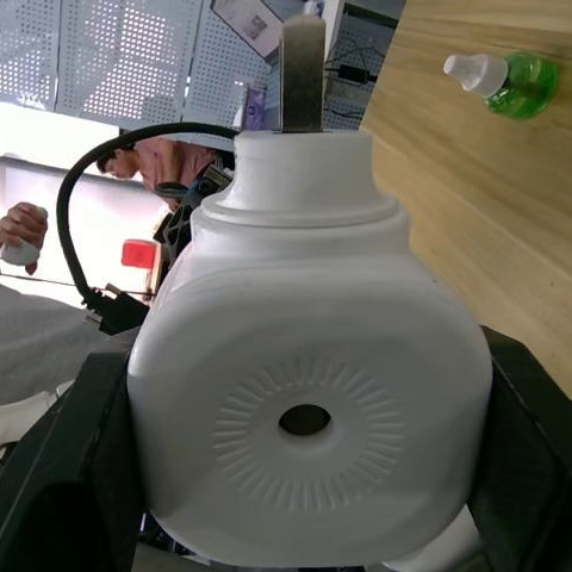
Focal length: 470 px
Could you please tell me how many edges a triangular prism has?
A triangular prism has nine edges.

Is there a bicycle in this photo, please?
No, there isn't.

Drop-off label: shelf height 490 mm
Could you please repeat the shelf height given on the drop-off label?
490 mm

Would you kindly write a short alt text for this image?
A white plastic object with a flat metal prong is held between black gripper jaws beside a wooden surface.

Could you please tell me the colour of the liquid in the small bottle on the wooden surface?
The liquid is green.

What distance is the item at (479, 73) from the camera at, in inches?
It's 13.1 inches away.

